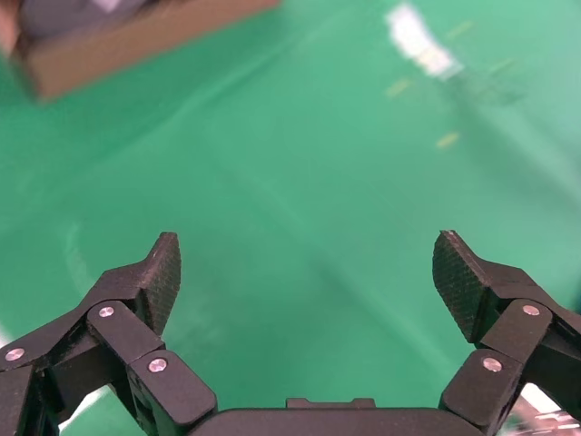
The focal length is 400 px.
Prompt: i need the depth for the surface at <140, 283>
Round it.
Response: 12 centimetres.

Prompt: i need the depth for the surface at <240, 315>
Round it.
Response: 27 centimetres.

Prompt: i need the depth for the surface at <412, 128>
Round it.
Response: 37 centimetres.

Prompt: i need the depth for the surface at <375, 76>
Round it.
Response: 38 centimetres.

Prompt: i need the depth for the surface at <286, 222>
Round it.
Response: 30 centimetres.

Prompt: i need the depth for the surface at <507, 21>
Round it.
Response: 46 centimetres.

